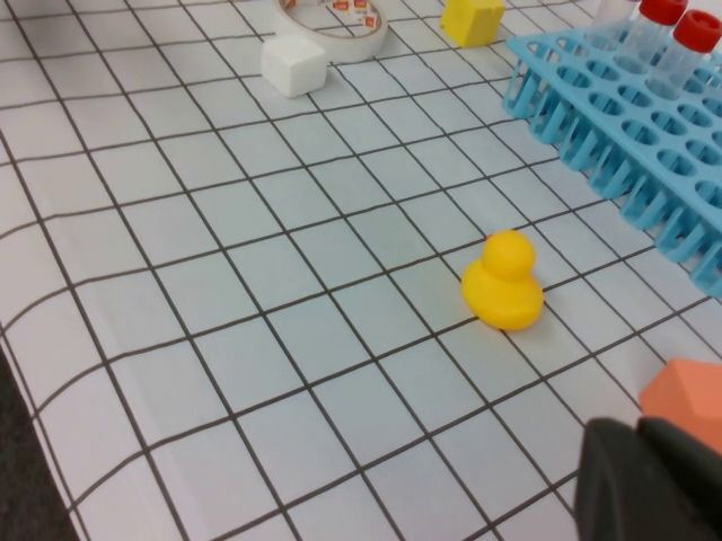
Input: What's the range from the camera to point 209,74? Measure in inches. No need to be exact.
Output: 19
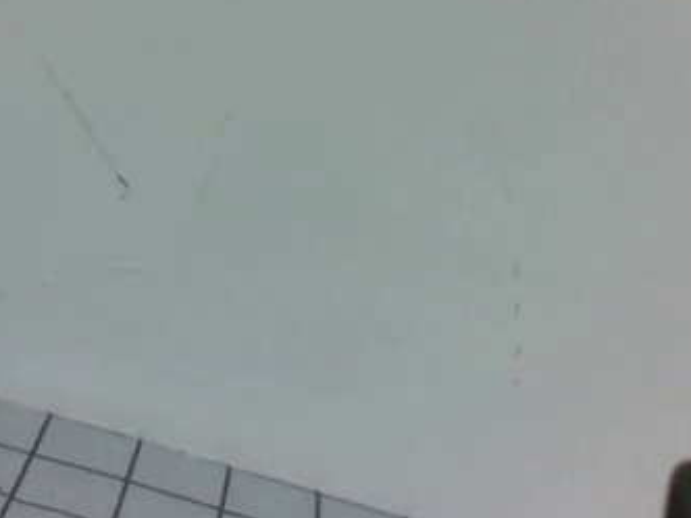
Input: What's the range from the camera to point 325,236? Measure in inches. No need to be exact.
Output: 25
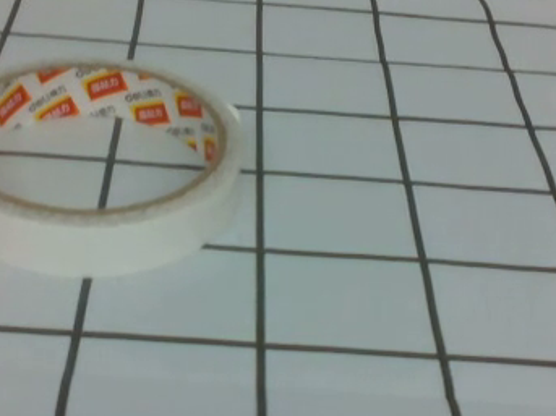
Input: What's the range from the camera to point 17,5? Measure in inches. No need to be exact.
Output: 16
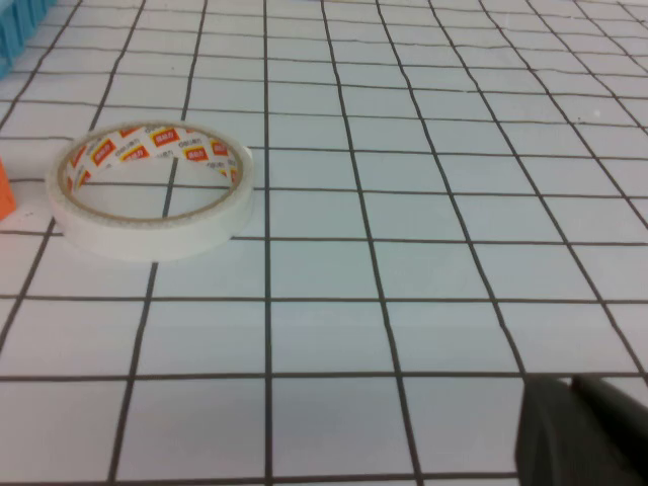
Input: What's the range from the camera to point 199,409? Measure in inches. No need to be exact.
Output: 8
